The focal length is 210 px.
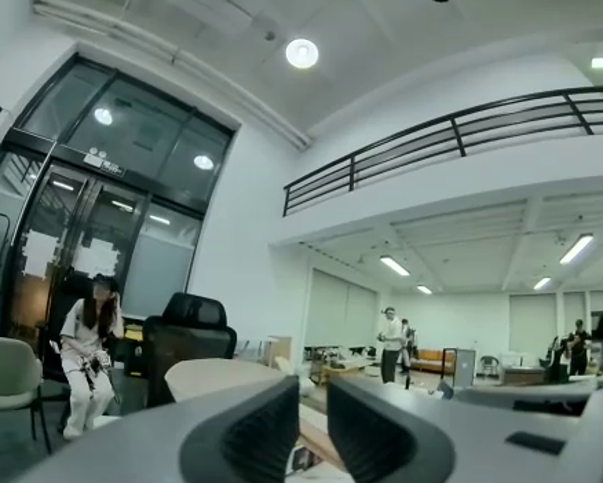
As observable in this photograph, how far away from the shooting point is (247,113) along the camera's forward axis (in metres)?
3.818

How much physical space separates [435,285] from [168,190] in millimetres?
6148

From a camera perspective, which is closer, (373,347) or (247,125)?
(247,125)

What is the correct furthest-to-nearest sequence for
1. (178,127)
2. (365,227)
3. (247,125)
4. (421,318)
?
(421,318), (247,125), (178,127), (365,227)

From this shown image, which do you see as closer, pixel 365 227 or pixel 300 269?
pixel 365 227

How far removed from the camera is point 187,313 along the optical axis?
0.988 meters

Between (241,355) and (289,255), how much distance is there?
6.437ft

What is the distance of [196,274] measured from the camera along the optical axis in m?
2.759

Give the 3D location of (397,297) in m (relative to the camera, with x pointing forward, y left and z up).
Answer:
(6.086, -3.074, -1.759)

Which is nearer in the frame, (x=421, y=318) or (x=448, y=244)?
(x=448, y=244)

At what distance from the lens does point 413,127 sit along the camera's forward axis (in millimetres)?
2398

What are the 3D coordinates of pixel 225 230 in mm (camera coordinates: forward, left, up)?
(3173, 1183, 187)

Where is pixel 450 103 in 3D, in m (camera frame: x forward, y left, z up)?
(2.207, -1.931, 1.926)

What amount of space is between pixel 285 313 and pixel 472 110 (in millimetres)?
4063

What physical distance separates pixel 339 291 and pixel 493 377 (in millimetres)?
4800

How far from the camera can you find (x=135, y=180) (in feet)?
8.447

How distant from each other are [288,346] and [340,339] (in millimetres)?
1773

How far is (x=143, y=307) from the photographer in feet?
7.864

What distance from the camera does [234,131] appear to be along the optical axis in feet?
12.868

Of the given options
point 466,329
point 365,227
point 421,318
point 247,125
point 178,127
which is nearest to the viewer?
point 365,227

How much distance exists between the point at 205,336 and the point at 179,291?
221.5 cm

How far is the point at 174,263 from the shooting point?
9.275 feet

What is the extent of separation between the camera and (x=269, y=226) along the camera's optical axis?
371.4cm
